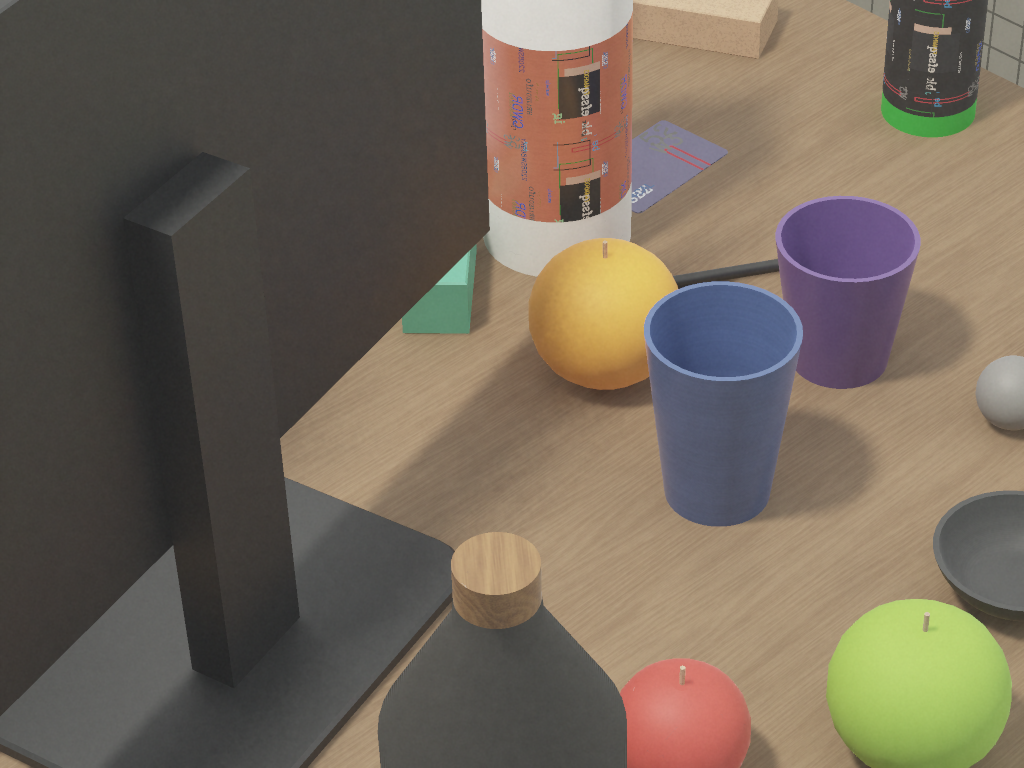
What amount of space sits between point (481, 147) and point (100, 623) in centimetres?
31.2

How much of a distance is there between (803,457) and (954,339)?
13.4cm

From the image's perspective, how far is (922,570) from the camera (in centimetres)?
127.2

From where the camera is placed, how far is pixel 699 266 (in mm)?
1469

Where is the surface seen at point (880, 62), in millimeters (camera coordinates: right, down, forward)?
(238, -208, 1629)

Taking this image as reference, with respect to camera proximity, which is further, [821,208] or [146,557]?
[821,208]

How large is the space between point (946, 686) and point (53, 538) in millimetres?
396

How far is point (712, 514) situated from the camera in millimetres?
1293

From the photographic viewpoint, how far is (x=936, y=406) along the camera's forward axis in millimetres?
1368

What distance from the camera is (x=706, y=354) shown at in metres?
1.302

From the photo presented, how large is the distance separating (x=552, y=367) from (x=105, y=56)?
427 mm

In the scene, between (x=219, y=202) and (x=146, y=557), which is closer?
(x=219, y=202)

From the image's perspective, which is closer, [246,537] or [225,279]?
[225,279]

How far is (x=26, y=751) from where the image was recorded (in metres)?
1.181

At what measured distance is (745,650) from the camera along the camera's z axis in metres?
1.232

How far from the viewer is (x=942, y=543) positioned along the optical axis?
4.120 feet

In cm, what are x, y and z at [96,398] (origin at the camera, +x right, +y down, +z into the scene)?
(-17.7, 0.6, 107.3)
